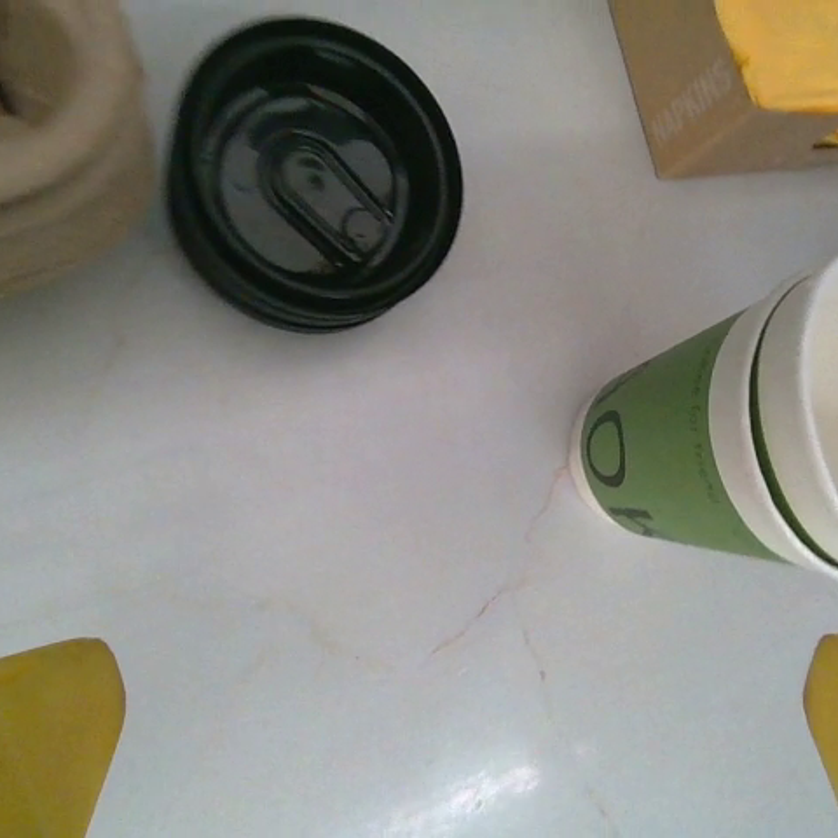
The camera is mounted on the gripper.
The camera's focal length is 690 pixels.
Input: Check: the lid at <316, 173> lies to the left of the end effector? Answer in JSON.
Output: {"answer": true}
Input: In gripper-forward terms, how far away is the lid at <316, 173> from the tips, in m? Answer in JSON.
Output: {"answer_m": 0.16}
Input: In the tool frame, what's the up/down move from the current aim to the lid at <316, 173>, in m? Answer in JSON. Count up as positive.
Output: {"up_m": 0.05}
